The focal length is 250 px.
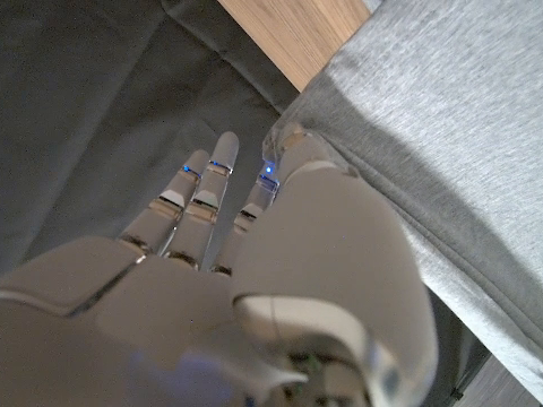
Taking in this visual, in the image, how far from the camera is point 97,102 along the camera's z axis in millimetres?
328

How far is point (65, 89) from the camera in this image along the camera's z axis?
1.023 ft

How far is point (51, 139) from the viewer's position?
31.8cm

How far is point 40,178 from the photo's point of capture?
0.322 m

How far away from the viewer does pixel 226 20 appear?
365mm

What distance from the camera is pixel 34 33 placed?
0.289 m

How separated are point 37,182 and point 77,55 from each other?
17.2cm

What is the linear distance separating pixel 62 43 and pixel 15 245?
0.274 meters

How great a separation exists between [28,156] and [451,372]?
1155 mm

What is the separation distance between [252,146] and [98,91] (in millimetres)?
235

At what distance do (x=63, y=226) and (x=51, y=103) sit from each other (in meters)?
0.163

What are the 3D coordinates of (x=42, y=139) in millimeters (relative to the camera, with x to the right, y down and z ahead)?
(-317, -82, 314)

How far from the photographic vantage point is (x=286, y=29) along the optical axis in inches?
12.55

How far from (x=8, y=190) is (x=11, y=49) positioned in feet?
0.559

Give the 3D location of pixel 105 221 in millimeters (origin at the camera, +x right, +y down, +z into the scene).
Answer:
(-260, 25, 365)

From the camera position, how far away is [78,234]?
1.166 ft

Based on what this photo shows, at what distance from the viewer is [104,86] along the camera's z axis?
32.7 cm

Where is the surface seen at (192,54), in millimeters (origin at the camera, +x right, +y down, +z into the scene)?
(-116, -200, 359)
